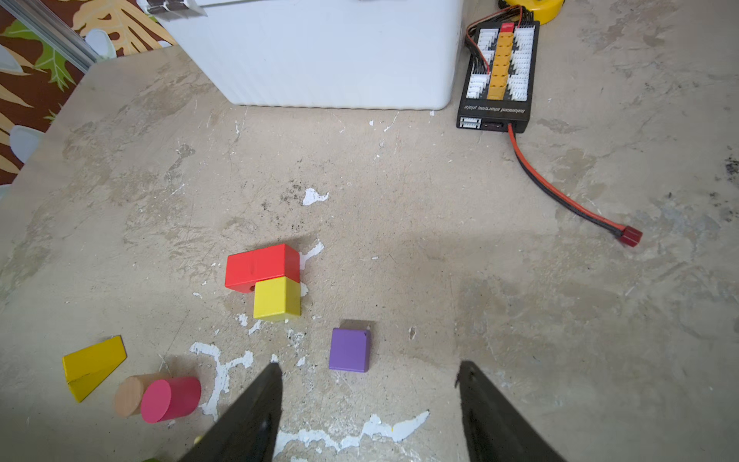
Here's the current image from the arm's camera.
Operator: With axes x right, y down, z forward, give the vector in cm that goes from the camera to the pink cylinder.
Robot: (-16.0, 12.9, 21.0)
